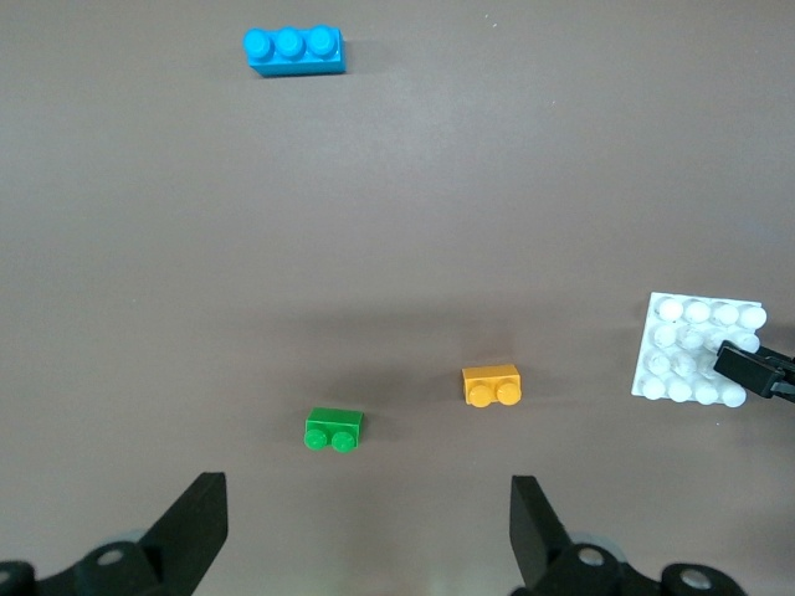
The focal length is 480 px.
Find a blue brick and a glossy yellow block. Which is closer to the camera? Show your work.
Blue brick: pixel (286, 52), depth ≈ 46.9 cm
Glossy yellow block: pixel (487, 384), depth ≈ 54.2 cm
Comparison: 46.9 < 54.2
Closer to the camera: blue brick
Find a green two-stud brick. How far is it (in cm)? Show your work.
Position in the image: (332, 427)
Edges: (305, 427), (359, 433)
Size in pixels = √((359 - 305)² + (433 - 427)²) = 54 px
True size ≈ 6.3 cm
Depth = focal length × true size / size in pixels = 480 × 6.3 / 54 = 56.0 cm
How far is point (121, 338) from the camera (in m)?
0.583
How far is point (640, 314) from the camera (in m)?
0.563
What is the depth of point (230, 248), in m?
0.557
